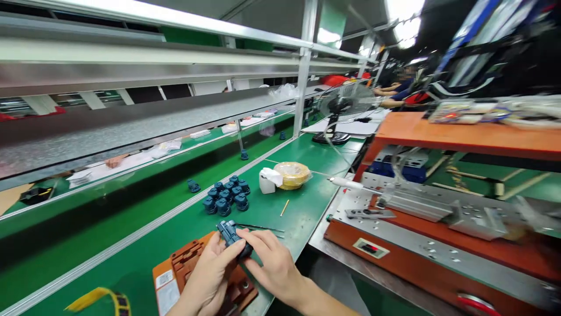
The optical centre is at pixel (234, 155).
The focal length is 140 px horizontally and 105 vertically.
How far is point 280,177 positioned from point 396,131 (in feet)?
1.074

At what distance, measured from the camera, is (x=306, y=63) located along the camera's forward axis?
0.786 metres

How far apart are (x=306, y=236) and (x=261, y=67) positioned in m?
1.713

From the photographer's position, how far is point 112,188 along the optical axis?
1.020 meters

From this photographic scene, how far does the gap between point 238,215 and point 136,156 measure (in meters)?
1.142

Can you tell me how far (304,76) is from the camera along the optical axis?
0.820 m

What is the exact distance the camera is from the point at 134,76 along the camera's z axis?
1142 mm

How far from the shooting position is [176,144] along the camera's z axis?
132.1cm

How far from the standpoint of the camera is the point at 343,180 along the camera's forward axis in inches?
15.49

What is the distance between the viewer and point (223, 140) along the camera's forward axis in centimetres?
137.6

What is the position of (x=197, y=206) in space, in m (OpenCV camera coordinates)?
(-0.141, 0.261, 0.533)

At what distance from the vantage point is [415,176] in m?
1.155

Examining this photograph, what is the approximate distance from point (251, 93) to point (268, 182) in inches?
31.06

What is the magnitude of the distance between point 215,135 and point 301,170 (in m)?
1.196

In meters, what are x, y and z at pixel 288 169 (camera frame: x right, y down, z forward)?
(0.220, 0.080, 0.561)

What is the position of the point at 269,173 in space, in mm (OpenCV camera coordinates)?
(126, 90, 507)

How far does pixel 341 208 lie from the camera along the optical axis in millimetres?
367
